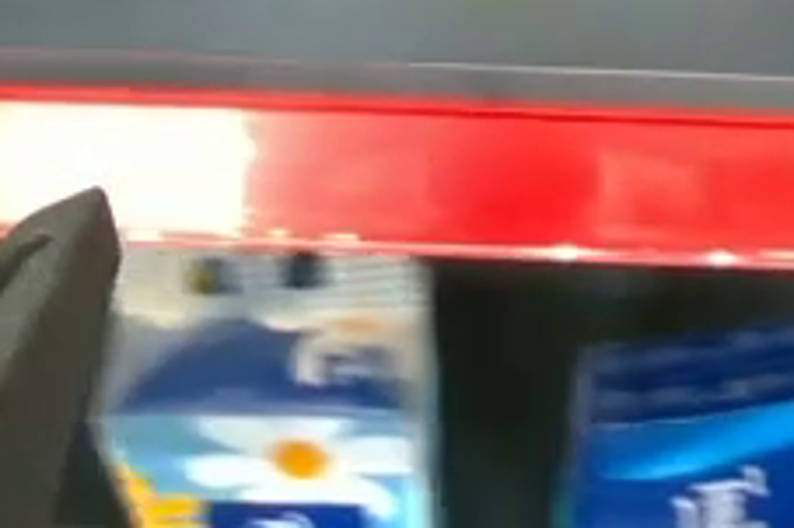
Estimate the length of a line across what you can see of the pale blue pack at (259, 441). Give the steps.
True span ≈ 13.7 cm
Edge pixels: (102, 438), (431, 446)
Apparent span = sqrt((431 - 102)^2 + (446 - 438)^2) = 329 px
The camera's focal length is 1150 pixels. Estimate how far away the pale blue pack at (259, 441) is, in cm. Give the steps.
Distance = focal length * true span / apparent span = 1150 * 13.7 / 329 = 47.9 cm
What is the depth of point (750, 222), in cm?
28.7
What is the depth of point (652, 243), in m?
0.29
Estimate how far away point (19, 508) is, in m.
0.10
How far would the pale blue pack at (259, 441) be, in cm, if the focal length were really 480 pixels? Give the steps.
Distance = focal length * true span / apparent span = 480 * 13.7 / 329 = 20.0 cm
